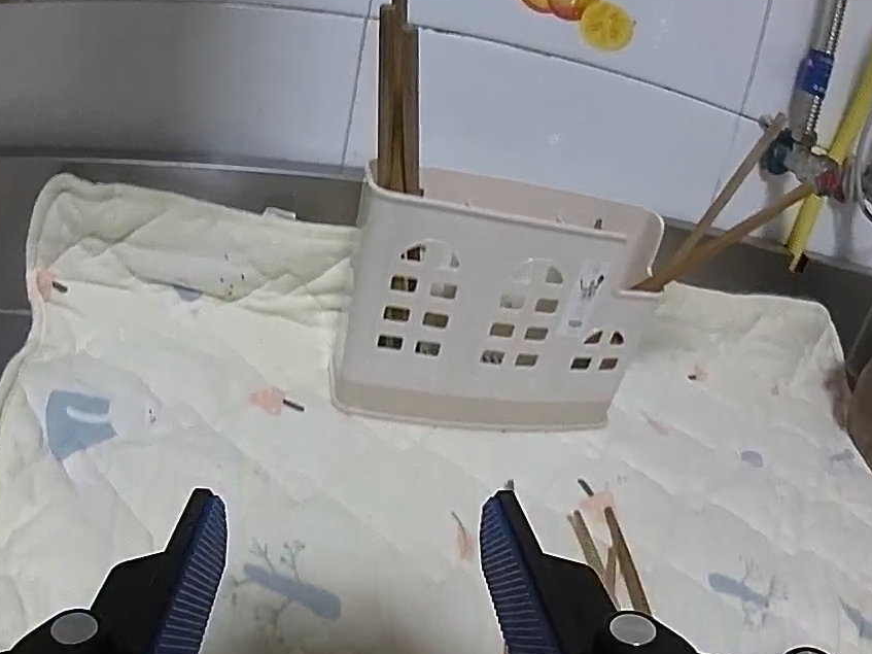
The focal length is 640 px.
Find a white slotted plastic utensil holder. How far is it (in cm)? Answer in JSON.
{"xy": [492, 309], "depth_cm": 35.1}
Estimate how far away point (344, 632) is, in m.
0.259
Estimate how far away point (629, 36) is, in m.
0.407
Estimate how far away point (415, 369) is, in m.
0.373
